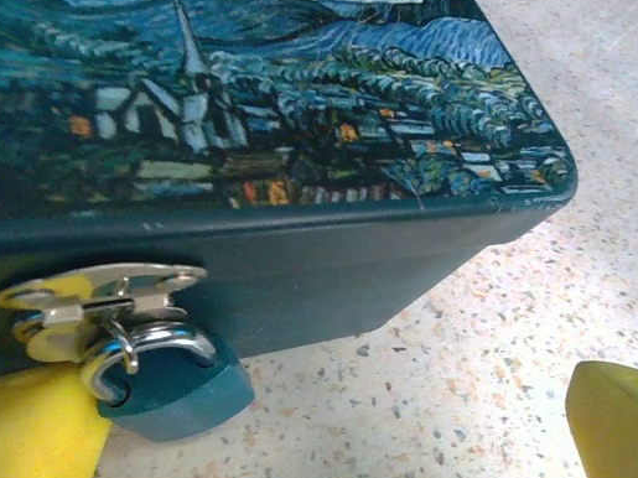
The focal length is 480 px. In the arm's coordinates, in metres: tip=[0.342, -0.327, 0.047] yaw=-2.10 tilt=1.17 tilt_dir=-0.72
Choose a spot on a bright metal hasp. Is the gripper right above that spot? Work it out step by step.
Bright metal hasp: pixel (97, 291)
Going straight down, the gripper lands at: (281, 425)
Error right in the picture: about -0.044 m
Error up in the picture: about -0.002 m
Picture right, in the arm's axes = (cos(yaw), sin(yaw)) = (cos(-2.10), sin(-2.10)) = (-0.505, -0.863)
Picture up, in the arm's axes = (-sin(yaw), cos(yaw)) = (0.863, -0.505)
Move = error right * picture right + error up * picture up = -0.044 * (-0.505, -0.863) + (-0.002) * (0.863, -0.505) = (0.020, 0.039) m
Goal = tip + move = (0.342, -0.327) + (0.020, 0.039) = (0.362, -0.288) m
Length of the move = sqrt(0.020^2 + 0.039^2) = 0.044 m
Lined up (within 0.02 m)? 0.044 >= 0.02, so no
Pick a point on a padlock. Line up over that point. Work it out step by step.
Padlock: pixel (179, 390)
Going straight down, the gripper lands at: (281, 425)
Error right in the picture: about -0.029 m
Error up in the picture: about -0.004 m
Picture right, in the arm's axes = (cos(yaw), sin(yaw)) = (cos(-2.10), sin(-2.10)) = (-0.505, -0.863)
Picture up, in the arm's axes = (-sin(yaw), cos(yaw)) = (0.863, -0.505)
Move = error right * picture right + error up * picture up = -0.029 * (-0.505, -0.863) + (-0.004) * (0.863, -0.505) = (0.011, 0.027) m
Goal = tip + move = (0.342, -0.327) + (0.011, 0.027) = (0.353, -0.300) m
Length of the move = sqrt(0.011^2 + 0.027^2) = 0.029 m
Lined up to begin with (within 0.02 m)? 0.029 >= 0.02, so no
